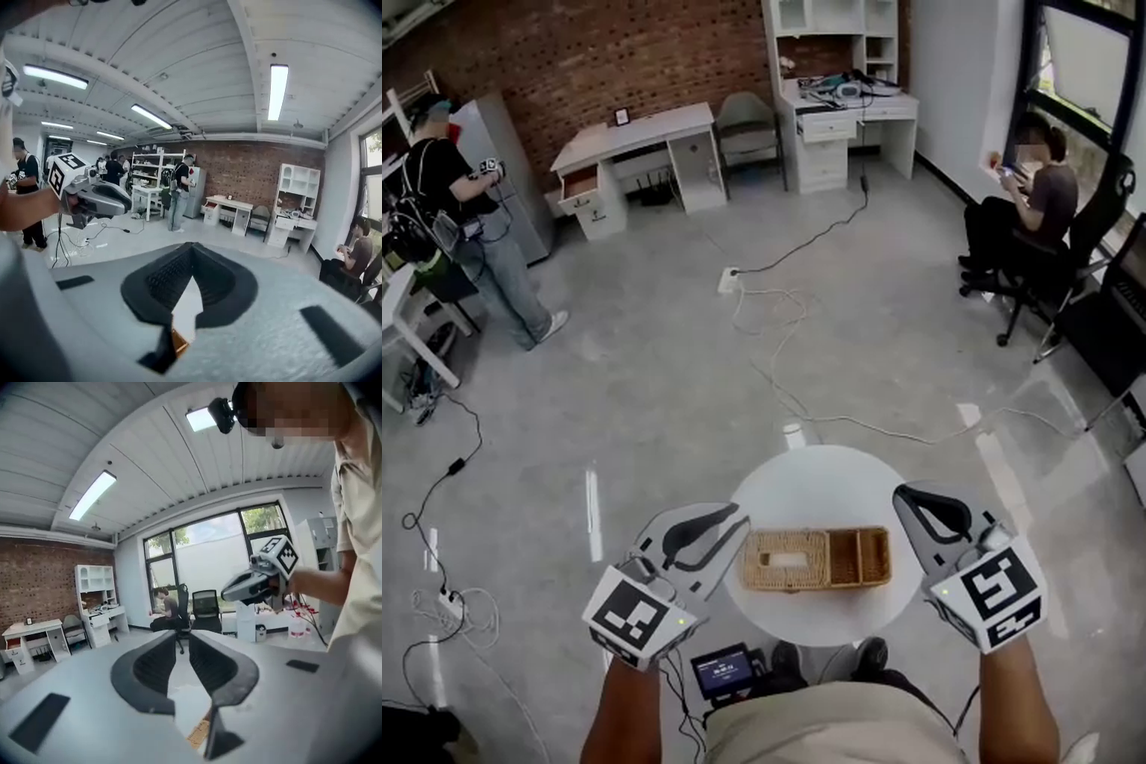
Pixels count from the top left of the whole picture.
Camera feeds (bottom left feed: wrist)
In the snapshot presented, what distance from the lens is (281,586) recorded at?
0.21m

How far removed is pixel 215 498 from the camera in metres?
2.11

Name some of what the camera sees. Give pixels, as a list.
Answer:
- box (198, 734)

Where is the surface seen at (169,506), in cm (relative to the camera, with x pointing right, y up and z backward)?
(-47.7, 157.2, -239.3)

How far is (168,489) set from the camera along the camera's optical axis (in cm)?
185.3

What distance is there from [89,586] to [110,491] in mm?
2232

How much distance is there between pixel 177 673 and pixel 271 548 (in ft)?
5.89

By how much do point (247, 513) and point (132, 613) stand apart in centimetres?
405.4

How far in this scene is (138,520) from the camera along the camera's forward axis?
2713 millimetres

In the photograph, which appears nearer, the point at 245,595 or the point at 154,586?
the point at 245,595

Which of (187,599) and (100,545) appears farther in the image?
(100,545)

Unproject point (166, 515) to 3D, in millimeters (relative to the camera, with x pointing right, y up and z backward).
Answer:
(-559, 1363, -2476)

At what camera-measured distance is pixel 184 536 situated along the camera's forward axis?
283.3 cm

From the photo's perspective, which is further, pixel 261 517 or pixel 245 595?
pixel 261 517

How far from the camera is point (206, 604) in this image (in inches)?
84.17

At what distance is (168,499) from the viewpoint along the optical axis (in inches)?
84.65

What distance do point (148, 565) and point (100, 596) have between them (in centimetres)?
167.2

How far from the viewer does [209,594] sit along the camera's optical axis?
86.88 inches
